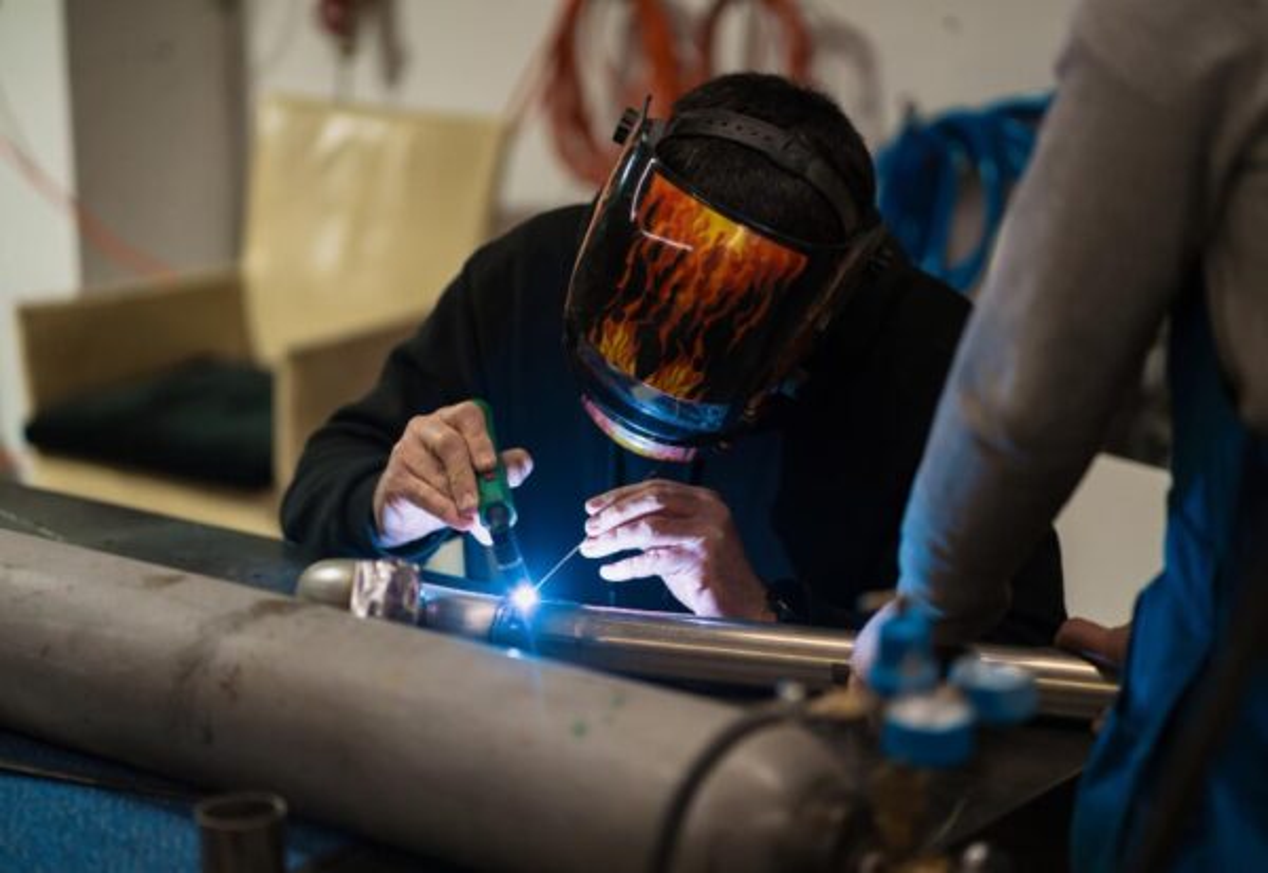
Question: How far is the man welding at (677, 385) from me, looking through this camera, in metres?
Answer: 2.186 metres

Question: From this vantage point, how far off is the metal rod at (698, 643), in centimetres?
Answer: 206.6 centimetres

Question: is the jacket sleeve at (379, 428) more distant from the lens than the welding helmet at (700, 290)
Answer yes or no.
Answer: Yes

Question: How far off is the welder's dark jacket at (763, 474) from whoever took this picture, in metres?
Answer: 2.457 metres

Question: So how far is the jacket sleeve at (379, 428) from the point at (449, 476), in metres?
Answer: 0.321 metres

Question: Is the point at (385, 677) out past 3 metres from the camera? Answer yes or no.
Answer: No

